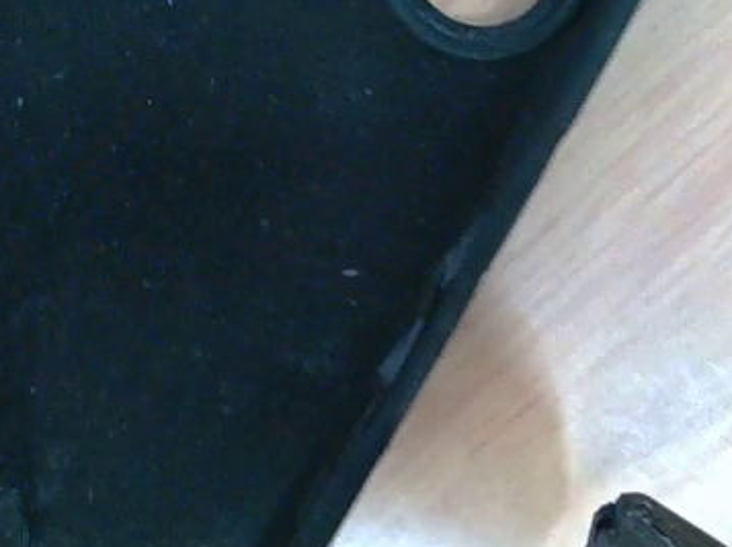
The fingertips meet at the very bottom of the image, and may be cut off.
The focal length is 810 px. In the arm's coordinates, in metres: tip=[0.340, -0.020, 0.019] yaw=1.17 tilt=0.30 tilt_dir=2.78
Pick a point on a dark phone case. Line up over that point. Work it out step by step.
Dark phone case: at (134, 187)
Going straight down, the gripper lands at: (309, 506)
Gap right in the image ~ -0.021 m
Gap up in the image ~ 0.041 m
Image right, in the arm's axes = (cos(yaw), sin(yaw)) = (cos(1.17), sin(1.17)) = (0.390, 0.921)
Image up, in the arm's axes = (-sin(yaw), cos(yaw)) = (-0.921, 0.390)
Move = gap right * image right + gap up * image up = -0.021 * (0.390, 0.921) + 0.041 * (-0.921, 0.390) = (-0.046, -0.003) m
New position = tip + move = (0.340, -0.020) + (-0.046, -0.003) = (0.294, -0.023) m
Distance to move = sqrt((-0.046)**2 + (-0.003)**2) = 0.046 m
Lined up already (within 0.02 m)? 0.046 >= 0.02, so no
